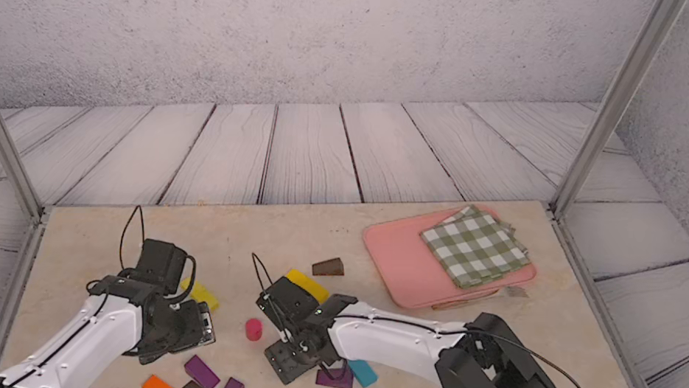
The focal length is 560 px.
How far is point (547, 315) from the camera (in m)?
1.056
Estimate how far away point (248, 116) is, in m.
1.104
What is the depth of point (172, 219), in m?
1.234
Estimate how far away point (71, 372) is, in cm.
51.7
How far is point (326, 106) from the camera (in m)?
1.087
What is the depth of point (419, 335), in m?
0.607
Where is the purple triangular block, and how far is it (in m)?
(199, 371), 0.973 m
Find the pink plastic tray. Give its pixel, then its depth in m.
(441, 260), 1.125 m
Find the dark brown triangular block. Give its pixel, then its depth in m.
(334, 268), 1.123 m
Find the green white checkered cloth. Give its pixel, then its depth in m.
(476, 248), 1.139 m
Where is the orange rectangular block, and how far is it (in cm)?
(155, 386), 96.0 cm
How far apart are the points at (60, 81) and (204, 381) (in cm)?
61.5
